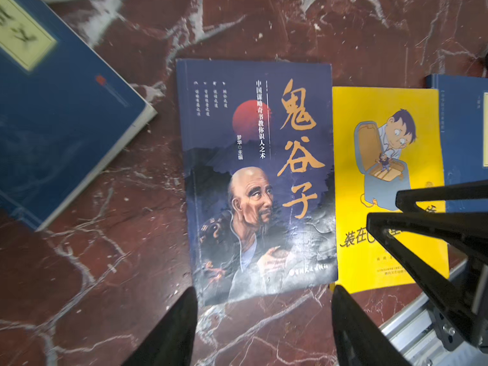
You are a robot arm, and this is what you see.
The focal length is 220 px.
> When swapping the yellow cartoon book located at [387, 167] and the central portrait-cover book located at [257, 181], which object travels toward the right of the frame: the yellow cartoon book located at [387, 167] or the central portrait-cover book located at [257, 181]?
The central portrait-cover book.
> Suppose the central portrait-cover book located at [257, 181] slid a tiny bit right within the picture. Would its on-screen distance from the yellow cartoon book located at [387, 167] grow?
No.
